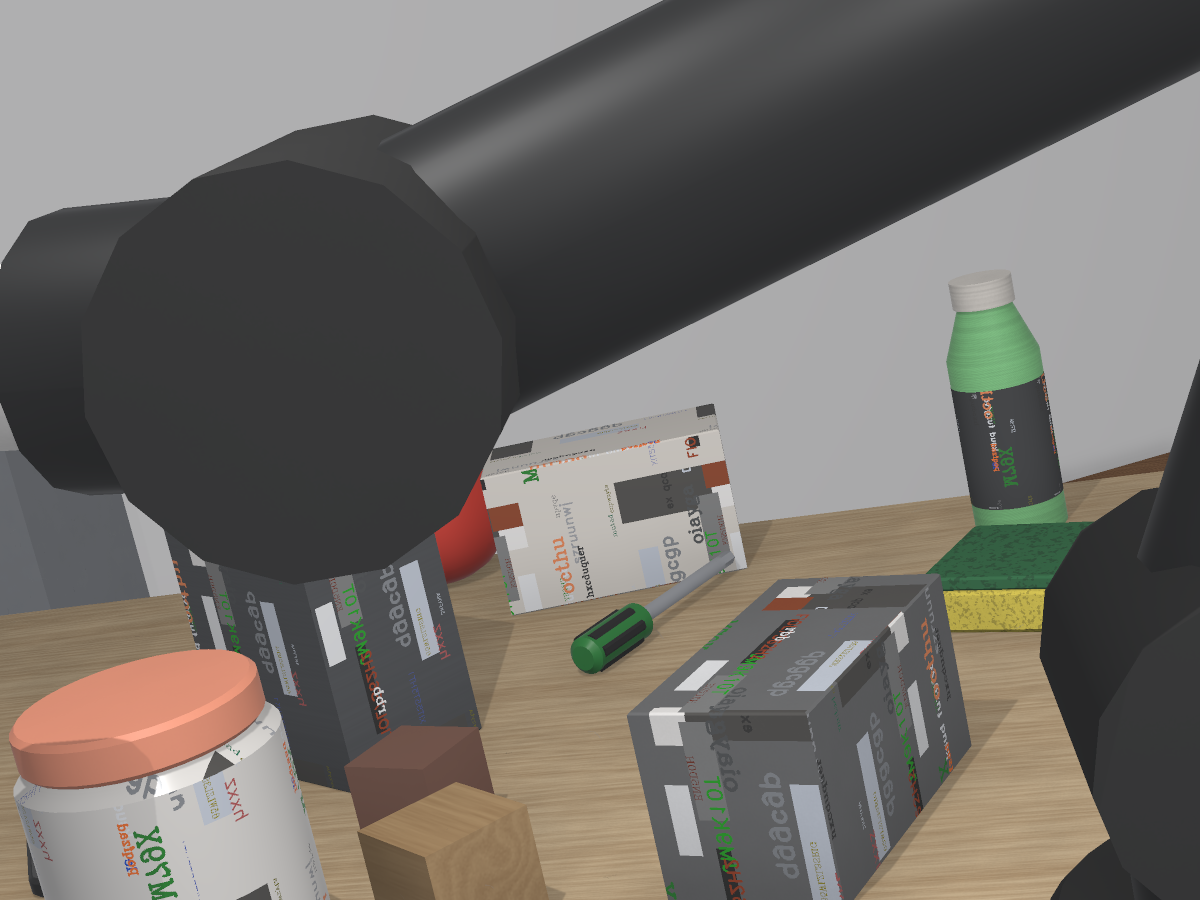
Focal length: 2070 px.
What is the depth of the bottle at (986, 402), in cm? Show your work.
Physical span: about 4.4 cm
Edges: (954, 408), (1046, 392)
Span in pixels = sqrt((1046 - 954)^2 + (408 - 392)^2) = 93 px
Distance from the camera = focal length * physical span / span in pixels = 2070 * 4.4 / 93 = 97.9 cm
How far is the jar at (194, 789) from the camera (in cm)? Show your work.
Physical span: about 8.6 cm
Edges: (25, 835), (293, 763)
Span in pixels = sqrt((293 - 25)^2 + (835 - 763)^2) = 278 px
Distance from the camera = focal length * physical span / span in pixels = 2070 * 8.6 / 278 = 64.0 cm
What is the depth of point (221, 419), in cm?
43.6
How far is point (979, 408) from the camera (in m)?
0.987
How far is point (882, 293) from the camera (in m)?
3.799
